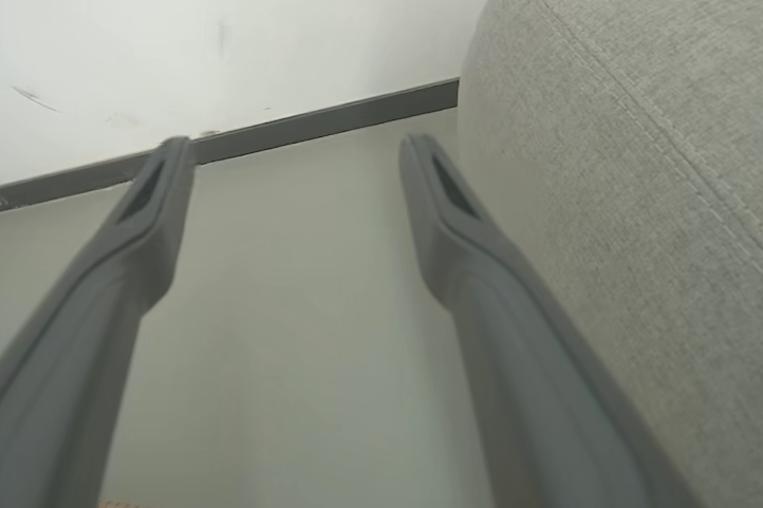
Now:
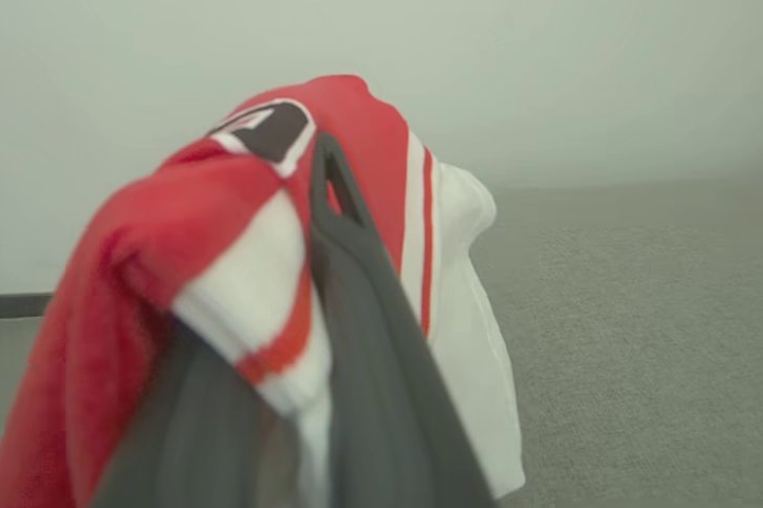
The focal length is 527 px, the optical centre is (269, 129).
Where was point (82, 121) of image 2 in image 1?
out of view
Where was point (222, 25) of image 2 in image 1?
out of view
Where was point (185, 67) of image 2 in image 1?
out of view
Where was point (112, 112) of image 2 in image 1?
out of view
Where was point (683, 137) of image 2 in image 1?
out of view
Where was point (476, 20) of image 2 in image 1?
out of view
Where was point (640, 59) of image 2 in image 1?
out of view
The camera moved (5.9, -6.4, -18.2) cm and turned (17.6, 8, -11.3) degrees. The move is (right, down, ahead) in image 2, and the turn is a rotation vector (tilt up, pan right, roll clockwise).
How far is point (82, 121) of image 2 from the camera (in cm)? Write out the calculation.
In image 1: out of view, so can't triangulate
Depth ≈ 74.6 cm
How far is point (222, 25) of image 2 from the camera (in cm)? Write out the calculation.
In image 1: out of view, so can't triangulate
Depth ≈ 69.7 cm
